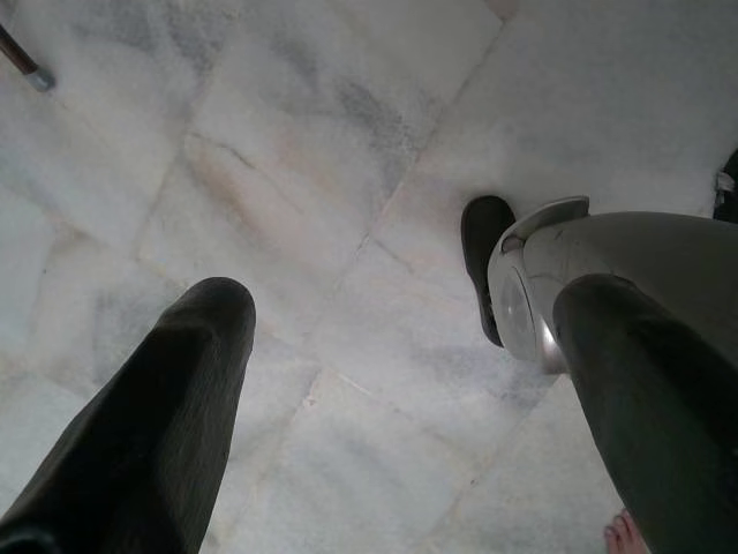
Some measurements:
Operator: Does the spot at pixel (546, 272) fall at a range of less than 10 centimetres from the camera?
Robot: Nope.
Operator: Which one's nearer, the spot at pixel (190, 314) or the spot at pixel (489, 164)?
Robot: The spot at pixel (190, 314).
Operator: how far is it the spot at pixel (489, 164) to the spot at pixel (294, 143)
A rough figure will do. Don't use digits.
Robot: Twenty-four centimetres.
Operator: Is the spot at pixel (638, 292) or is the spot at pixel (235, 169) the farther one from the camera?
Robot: The spot at pixel (235, 169).
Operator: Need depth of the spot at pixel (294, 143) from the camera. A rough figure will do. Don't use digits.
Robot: Fifty-eight centimetres.
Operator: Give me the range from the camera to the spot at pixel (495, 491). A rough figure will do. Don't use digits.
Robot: Sixty-four centimetres.
